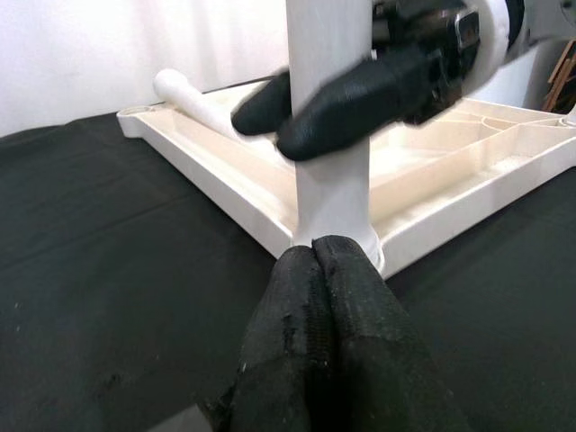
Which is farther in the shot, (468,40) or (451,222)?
(451,222)

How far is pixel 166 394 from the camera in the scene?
0.197m

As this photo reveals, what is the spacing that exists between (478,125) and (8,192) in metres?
0.545

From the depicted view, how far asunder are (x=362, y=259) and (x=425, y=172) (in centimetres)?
25.7

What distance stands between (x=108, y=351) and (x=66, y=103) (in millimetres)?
610

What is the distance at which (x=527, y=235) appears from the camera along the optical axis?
0.289 m

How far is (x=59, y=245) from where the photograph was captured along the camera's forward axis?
322 millimetres

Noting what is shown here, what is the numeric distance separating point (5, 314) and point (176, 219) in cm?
14.5

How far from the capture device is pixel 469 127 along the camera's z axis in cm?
40.9

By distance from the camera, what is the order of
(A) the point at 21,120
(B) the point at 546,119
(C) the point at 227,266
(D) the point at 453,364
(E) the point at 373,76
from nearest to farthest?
1. (E) the point at 373,76
2. (D) the point at 453,364
3. (C) the point at 227,266
4. (B) the point at 546,119
5. (A) the point at 21,120

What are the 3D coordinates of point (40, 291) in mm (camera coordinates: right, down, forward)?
(-190, 57, 273)

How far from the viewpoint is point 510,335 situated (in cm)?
21.8

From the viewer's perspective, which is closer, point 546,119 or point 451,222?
point 451,222

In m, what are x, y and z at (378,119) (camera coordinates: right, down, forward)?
(0.034, -0.038, 0.141)

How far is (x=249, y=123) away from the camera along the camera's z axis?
0.178 meters

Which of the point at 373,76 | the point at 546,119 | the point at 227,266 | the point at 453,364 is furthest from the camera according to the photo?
the point at 546,119

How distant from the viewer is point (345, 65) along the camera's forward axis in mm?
145

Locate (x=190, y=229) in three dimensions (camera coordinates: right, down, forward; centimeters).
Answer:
(-9.0, 1.3, 32.5)

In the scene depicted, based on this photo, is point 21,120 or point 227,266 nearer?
point 227,266

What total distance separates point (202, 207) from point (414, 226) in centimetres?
20.6

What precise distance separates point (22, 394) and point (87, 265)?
0.368ft

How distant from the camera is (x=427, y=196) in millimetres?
328

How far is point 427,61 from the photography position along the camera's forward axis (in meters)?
0.150
